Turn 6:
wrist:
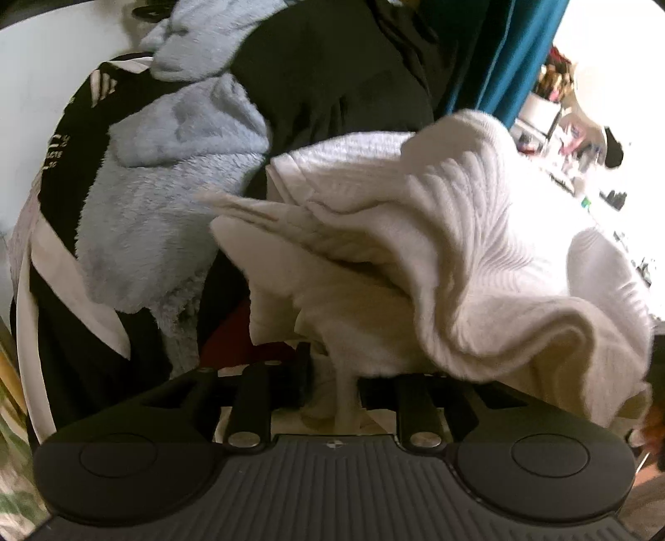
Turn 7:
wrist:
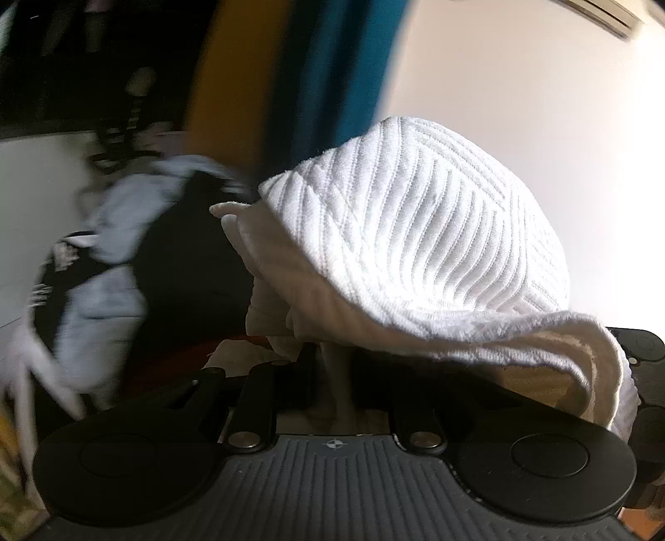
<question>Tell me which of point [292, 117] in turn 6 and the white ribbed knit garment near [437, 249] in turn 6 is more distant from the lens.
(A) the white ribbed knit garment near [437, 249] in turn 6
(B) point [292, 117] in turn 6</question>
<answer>(B) point [292, 117] in turn 6</answer>
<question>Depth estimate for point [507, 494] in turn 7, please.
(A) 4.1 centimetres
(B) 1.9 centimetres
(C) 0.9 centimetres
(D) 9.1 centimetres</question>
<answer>(A) 4.1 centimetres</answer>
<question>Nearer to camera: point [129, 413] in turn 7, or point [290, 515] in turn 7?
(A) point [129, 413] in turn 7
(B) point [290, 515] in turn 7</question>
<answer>(B) point [290, 515] in turn 7</answer>
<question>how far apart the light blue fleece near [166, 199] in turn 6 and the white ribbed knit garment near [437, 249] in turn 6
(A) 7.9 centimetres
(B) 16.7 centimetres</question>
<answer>(B) 16.7 centimetres</answer>
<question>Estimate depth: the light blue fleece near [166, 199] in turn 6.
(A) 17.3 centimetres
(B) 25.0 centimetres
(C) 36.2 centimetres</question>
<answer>(A) 17.3 centimetres</answer>
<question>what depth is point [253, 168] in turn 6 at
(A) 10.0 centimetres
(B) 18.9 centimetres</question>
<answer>(B) 18.9 centimetres</answer>
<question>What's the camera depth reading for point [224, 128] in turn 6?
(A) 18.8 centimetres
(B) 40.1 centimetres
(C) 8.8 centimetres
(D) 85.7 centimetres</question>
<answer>(A) 18.8 centimetres</answer>
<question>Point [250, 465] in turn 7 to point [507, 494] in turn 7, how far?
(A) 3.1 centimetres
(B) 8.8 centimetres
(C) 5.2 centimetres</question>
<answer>(C) 5.2 centimetres</answer>
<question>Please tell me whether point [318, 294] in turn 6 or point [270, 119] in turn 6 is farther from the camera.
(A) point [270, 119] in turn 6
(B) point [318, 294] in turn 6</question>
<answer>(A) point [270, 119] in turn 6</answer>
